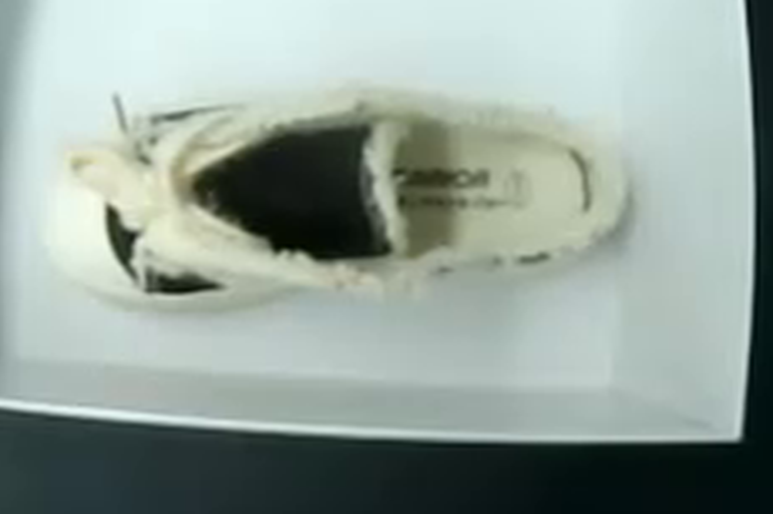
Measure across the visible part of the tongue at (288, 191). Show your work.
True span ≈ 7.6 cm
Endpoints: (196, 191), (391, 191)
Span in the image = 391 - 196 = 195 px
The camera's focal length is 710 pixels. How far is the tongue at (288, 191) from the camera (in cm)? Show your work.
Distance = focal length × true span / span in the image = 710 × 7.6 / 195 = 27.7 cm
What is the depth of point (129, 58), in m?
0.339
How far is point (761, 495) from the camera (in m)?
0.347
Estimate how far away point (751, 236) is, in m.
0.203
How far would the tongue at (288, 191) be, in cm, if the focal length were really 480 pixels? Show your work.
Distance = focal length × true span / span in the image = 480 × 7.6 / 195 = 18.7 cm
